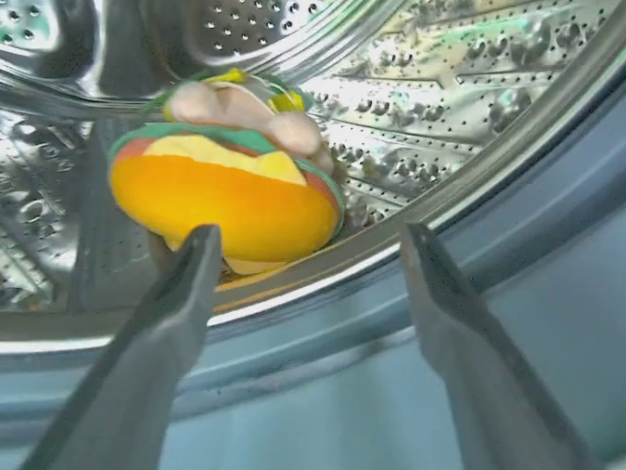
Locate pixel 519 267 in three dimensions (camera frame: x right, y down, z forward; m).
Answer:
(0.063, 0.010, 0.139)

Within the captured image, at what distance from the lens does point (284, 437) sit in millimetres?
150

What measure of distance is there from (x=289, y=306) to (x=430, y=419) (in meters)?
0.064

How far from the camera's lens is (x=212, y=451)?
0.151m

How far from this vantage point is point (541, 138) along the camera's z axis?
143 millimetres

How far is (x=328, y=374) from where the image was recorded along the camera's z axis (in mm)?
160

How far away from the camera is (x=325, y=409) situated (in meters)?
0.152

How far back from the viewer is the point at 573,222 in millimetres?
132

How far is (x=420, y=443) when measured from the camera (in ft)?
0.439

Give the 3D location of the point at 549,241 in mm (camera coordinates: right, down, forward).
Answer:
(71, 2, 135)

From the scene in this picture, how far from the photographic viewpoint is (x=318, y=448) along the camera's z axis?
0.144 meters

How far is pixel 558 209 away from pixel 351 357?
0.083 metres

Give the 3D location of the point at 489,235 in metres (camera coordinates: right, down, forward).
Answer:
(0.057, 0.000, 0.147)

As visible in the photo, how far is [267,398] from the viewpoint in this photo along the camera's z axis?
16.0 cm
